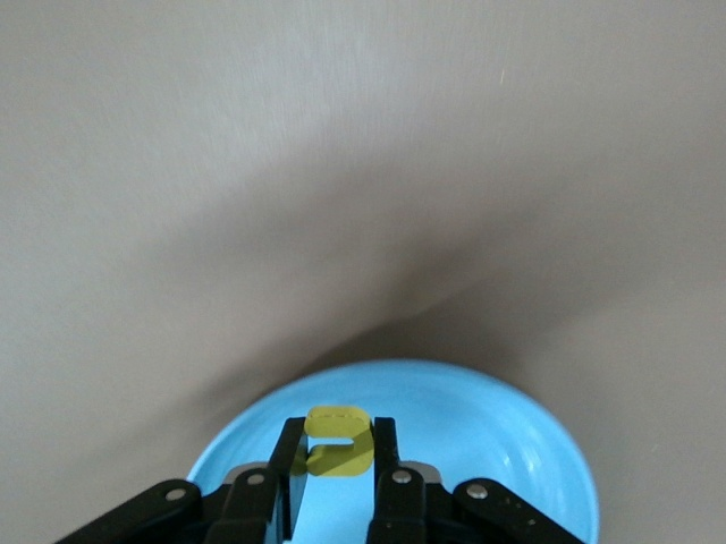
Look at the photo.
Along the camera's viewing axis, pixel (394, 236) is 7.4 in out.
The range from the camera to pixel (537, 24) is 6.7 in.
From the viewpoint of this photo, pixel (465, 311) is 7.9 in away.
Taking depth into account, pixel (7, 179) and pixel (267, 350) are 4.9 in apart.
